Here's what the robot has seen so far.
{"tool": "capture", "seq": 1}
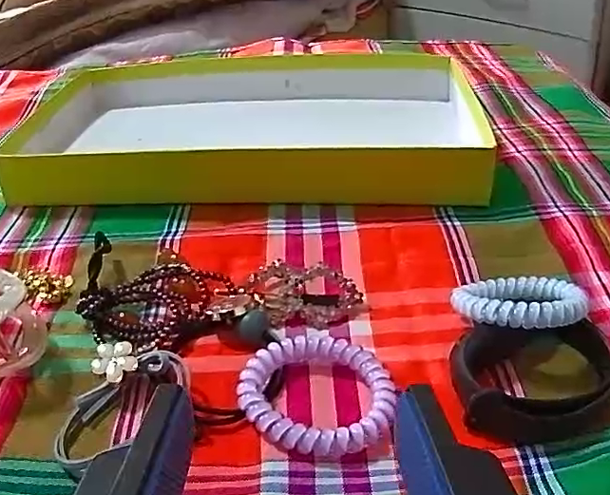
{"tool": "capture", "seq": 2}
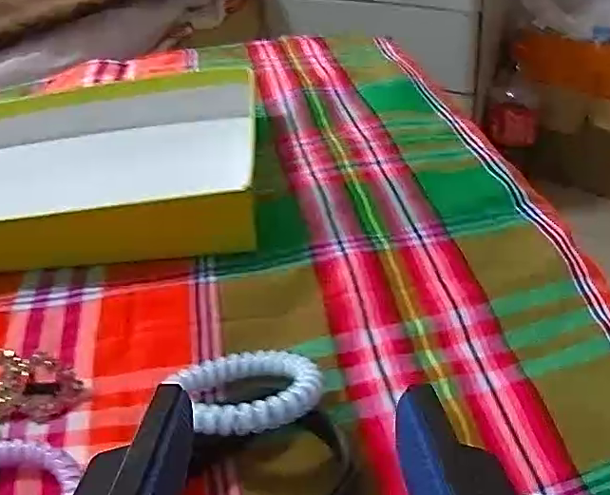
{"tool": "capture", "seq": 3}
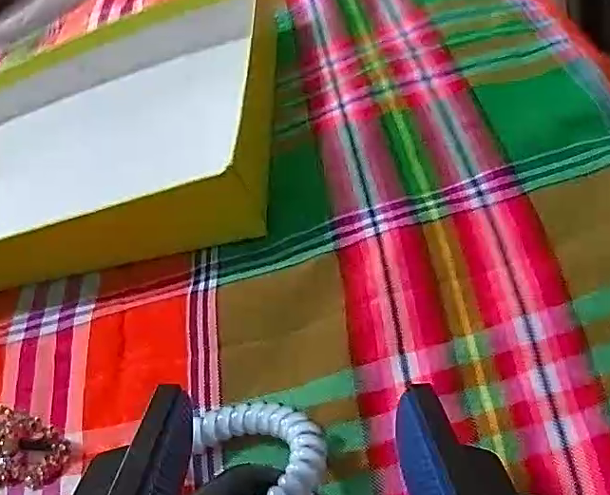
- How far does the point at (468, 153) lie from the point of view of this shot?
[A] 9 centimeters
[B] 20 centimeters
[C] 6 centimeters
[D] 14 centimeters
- B
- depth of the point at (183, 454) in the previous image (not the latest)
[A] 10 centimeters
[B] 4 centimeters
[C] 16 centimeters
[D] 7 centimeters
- A
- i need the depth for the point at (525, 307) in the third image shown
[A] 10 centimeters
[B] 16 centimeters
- B
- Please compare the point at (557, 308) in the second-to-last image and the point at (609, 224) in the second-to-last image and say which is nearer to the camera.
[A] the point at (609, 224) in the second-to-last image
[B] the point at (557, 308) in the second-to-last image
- B
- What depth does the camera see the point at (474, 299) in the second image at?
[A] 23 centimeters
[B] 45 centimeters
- A
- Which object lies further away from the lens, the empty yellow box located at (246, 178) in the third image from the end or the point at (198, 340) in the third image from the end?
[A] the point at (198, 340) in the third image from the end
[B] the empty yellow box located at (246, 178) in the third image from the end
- B
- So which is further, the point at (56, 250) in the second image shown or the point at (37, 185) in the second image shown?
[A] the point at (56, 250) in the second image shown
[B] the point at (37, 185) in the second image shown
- B
